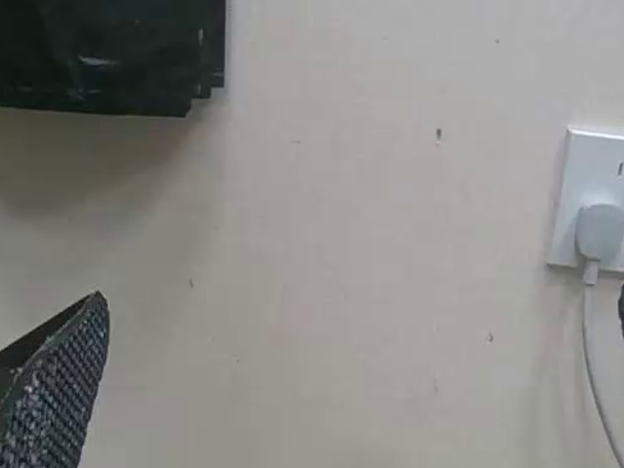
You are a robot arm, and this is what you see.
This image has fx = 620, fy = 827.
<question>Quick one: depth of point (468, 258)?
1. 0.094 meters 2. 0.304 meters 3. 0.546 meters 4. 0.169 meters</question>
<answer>3</answer>
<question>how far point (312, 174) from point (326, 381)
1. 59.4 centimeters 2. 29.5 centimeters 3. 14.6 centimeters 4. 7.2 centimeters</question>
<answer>3</answer>
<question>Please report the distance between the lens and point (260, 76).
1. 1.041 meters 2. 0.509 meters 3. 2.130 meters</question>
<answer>2</answer>
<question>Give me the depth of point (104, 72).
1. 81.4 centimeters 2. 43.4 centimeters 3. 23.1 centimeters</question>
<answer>2</answer>
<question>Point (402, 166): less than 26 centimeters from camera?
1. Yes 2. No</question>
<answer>2</answer>
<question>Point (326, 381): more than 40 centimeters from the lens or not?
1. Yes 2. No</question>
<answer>1</answer>
